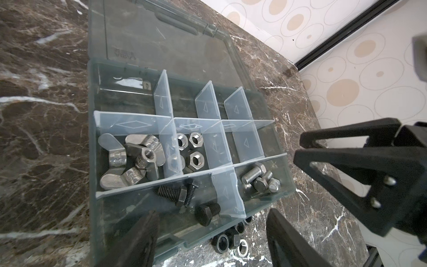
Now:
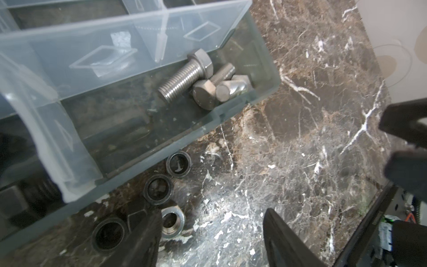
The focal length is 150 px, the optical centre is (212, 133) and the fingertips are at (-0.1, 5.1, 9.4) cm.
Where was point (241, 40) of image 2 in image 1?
[277, 163]
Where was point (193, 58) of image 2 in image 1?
[257, 166]
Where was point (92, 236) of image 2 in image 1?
[218, 241]
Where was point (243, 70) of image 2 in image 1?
[276, 176]
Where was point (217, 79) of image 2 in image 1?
[265, 178]
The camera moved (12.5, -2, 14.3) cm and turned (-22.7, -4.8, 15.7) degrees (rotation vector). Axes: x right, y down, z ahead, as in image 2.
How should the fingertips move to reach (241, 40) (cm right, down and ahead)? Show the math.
Same point in image 1: (277, 163)
Lens distortion: small
With the camera's turn undone = (277, 163) rotated by (22.7, 4.8, -15.7) degrees = (292, 81)
Disparity in x = 292 - 241 = 51 px
Pixels from centre = 292 - 212 = 80 px
Depth = (focal length * move right - pixels from centre * move ahead) / disparity = (150 * 12.5 - 80 * 14.3) / 51 = (1875 - 1144) / 51 = 731 / 51 = 14.3 cm
Right of the camera: about 2.9 cm
Down from the camera: about -8.3 cm
From the fingertips = (right, down, depth) - fingertips = (2.9, -8.3, 14.3) - (-0.1, 5.1, 9.4) = (3.0, -13.4, 4.9) cm
Would the fingertips close on that exact spot? no
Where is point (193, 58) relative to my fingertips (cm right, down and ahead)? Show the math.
Same point in image 1: (257, 166)
Lens distortion: small
With the camera's turn undone = (257, 166) rotated by (22.7, 4.8, -15.7) degrees = (271, 91)
Disparity in x = 271 - 193 = 78 px
Pixels from centre = 271 - 212 = 59 px
Depth = (focal length * move right - pixels from centre * move ahead) / disparity = (150 * 12.5 - 59 * 14.3) / 78 = (1875 - 843.7) / 78 = 1031.3 / 78 = 13.2 cm
Right of the camera: about -1.6 cm
Down from the camera: about -6.2 cm
From the fingertips = (right, down, depth) - fingertips = (-1.6, -6.2, 13.2) - (-0.1, 5.1, 9.4) = (-1.5, -11.3, 3.8) cm
Would the fingertips close on that exact spot? no
